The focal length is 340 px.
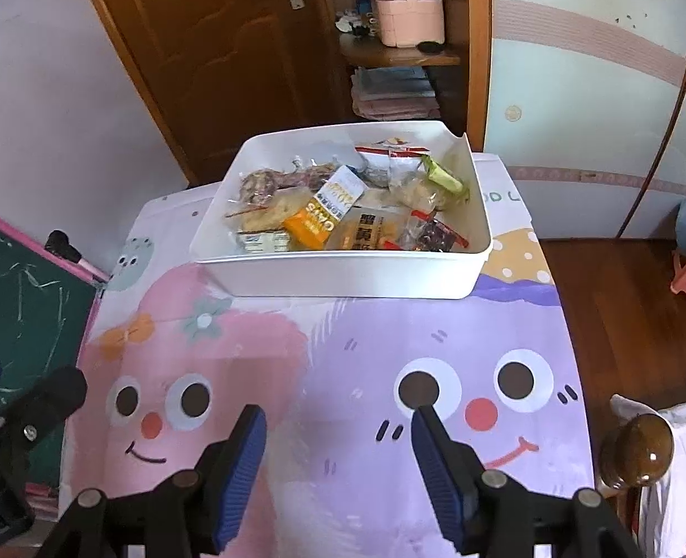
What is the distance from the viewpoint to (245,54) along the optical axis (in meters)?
1.13

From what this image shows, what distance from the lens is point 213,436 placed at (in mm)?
315

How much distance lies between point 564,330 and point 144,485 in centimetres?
51.0

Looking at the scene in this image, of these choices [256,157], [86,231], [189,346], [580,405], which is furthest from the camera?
[86,231]

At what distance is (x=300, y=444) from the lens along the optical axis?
299 millimetres

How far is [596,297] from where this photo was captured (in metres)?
1.04

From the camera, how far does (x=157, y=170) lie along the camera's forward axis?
139.4cm

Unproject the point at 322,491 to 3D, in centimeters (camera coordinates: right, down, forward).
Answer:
(-1.9, 19.4, 26.9)

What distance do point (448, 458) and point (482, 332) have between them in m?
0.28

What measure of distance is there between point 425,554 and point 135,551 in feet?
1.05

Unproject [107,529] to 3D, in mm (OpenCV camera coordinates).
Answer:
(-57, 57, 50)

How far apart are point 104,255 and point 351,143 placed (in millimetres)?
1061

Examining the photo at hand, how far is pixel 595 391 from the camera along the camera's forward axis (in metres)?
0.84

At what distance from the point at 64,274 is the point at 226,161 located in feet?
3.79

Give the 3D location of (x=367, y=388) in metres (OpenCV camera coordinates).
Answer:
(0.025, 0.107, 0.323)

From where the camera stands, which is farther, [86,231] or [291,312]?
[86,231]

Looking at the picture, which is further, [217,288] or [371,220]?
[217,288]

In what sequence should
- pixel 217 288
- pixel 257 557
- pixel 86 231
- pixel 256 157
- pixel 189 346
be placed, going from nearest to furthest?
pixel 257 557 < pixel 189 346 < pixel 217 288 < pixel 256 157 < pixel 86 231

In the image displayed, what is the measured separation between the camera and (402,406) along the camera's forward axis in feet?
1.00

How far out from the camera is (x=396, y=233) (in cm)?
37.8

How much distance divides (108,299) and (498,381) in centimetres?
57.1

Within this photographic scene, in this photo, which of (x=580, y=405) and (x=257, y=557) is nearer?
(x=257, y=557)

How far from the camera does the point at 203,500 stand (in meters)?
0.07
